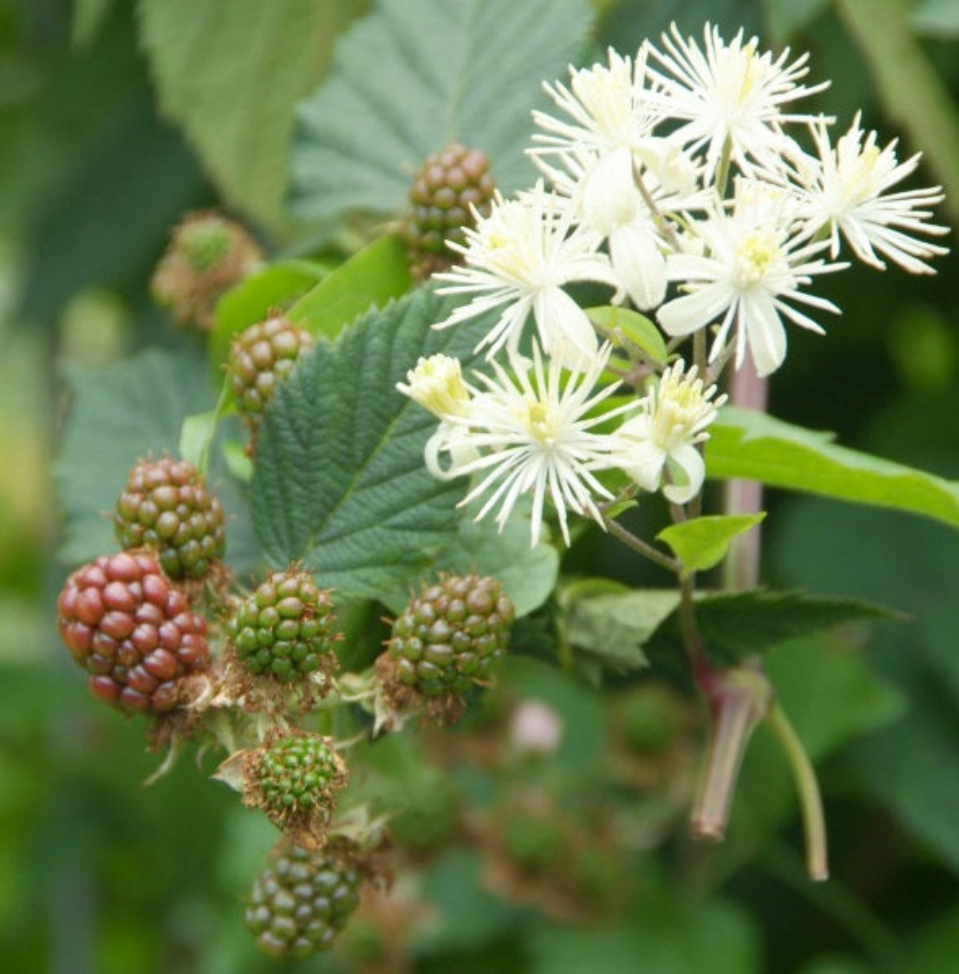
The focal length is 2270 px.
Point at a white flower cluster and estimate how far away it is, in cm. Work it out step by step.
Location: (663, 250)
Edge pixels: (453, 474), (819, 88)
Span in the image = √((819 - 453)² + (474 - 88)²) = 532 px
Actual span ≈ 5.4 cm
Distance = focal length × actual span / span in the image = 2270 × 5.4 / 532 = 23.0 cm
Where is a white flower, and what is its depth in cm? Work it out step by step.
Location: (531, 440)
Edge pixels: (438, 476), (614, 388)
Span in the image = √((614 - 438)² + (476 - 388)²) = 197 px
Actual span ≈ 2.0 cm
Distance = focal length × actual span / span in the image = 2270 × 2.0 / 197 = 23.0 cm
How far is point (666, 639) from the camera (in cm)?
26.8
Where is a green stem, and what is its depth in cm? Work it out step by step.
Location: (805, 795)
Edge pixels: (777, 704), (826, 878)
Span in the image = √((826 - 777)² + (878 - 704)²) = 181 px
Actual span ≈ 2.2 cm
Distance = focal length × actual span / span in the image = 2270 × 2.2 / 181 = 27.6 cm
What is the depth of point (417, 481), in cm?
24.8
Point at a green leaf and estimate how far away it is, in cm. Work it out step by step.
Location: (359, 455)
Edge pixels: (329, 585), (398, 302)
Span in the image = √((398 - 329)² + (585 - 302)²) = 291 px
Actual span ≈ 3.2 cm
Distance = focal length × actual span / span in the image = 2270 × 3.2 / 291 = 25.0 cm
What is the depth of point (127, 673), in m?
0.233
